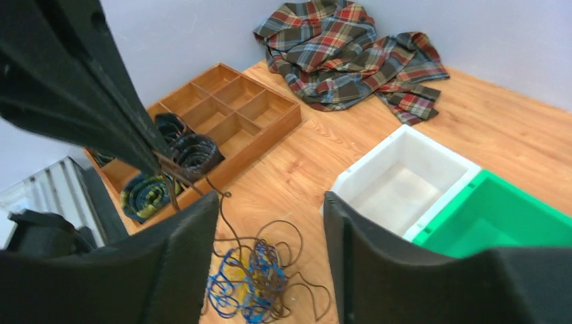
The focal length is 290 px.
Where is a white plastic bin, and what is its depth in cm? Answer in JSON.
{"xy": [398, 185], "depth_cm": 45.9}
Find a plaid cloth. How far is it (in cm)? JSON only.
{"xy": [336, 65], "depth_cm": 62.9}
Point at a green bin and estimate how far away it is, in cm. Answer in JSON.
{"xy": [493, 216], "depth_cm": 38.7}
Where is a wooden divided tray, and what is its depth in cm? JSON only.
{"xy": [231, 109], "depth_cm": 56.7}
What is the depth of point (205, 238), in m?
0.120
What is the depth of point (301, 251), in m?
0.417
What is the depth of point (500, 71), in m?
0.557
